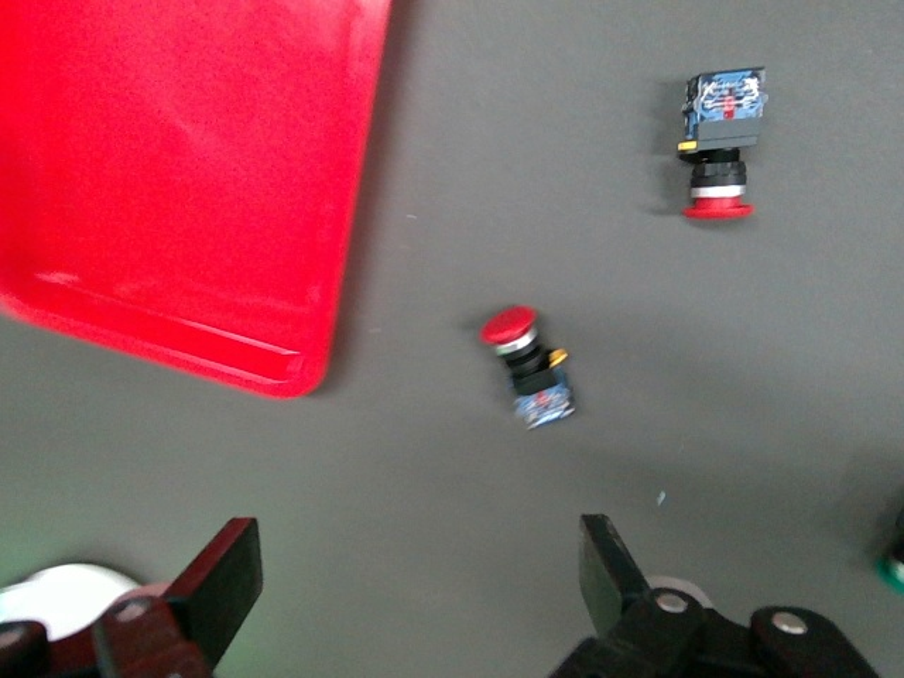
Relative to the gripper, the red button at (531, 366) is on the right.
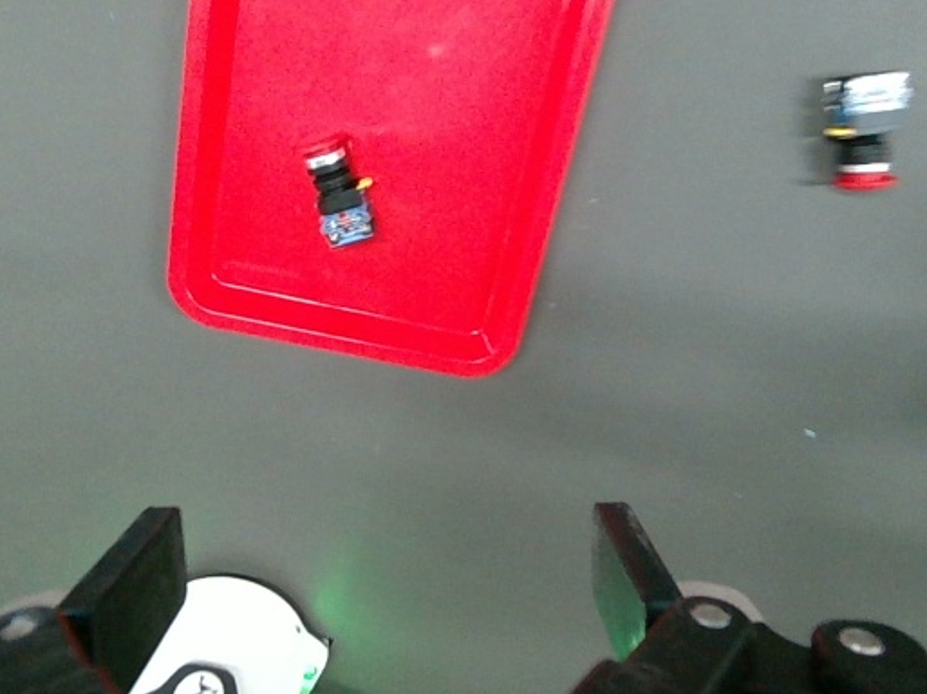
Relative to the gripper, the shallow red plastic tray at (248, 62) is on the left.
